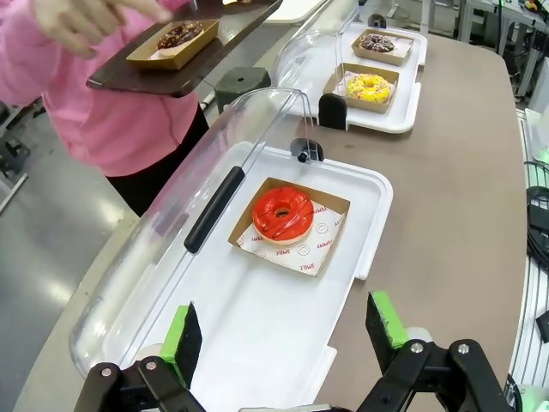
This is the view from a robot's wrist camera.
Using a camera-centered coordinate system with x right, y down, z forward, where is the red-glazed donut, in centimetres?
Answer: (1.5, 0.4, 47.2)
